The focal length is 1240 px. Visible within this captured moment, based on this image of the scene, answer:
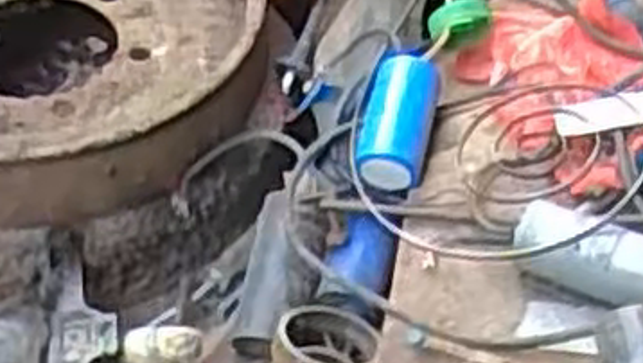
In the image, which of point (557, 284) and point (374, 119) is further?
point (374, 119)

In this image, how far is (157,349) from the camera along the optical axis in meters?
0.962

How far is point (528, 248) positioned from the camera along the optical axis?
2.777 ft

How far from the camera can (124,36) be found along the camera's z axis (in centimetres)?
118.1

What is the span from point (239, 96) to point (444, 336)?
1.103 ft

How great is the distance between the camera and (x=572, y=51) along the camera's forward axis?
102.0 cm

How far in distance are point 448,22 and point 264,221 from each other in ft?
0.743

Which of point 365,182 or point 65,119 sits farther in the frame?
point 65,119

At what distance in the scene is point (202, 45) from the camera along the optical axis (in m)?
1.128

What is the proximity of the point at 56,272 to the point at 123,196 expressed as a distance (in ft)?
0.269

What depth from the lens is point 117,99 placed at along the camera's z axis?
1102 mm

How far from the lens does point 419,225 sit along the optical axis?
918 millimetres

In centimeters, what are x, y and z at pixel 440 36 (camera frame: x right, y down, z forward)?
(10.0, -12.1, 103.7)

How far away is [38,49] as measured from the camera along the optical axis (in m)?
1.359

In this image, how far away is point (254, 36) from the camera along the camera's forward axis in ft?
3.554

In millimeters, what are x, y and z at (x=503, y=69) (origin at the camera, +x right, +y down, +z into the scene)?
(152, -94, 1029)

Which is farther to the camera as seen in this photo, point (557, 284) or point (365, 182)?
point (365, 182)

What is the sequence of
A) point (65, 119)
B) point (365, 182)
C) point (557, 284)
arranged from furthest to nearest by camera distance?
1. point (65, 119)
2. point (365, 182)
3. point (557, 284)

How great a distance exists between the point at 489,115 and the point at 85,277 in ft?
1.175

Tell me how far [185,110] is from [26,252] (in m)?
0.169

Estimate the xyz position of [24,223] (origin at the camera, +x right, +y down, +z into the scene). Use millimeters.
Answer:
(-238, 34, 1039)

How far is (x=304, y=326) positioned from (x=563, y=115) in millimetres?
257

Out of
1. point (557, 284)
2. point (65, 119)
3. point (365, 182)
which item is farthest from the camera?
point (65, 119)
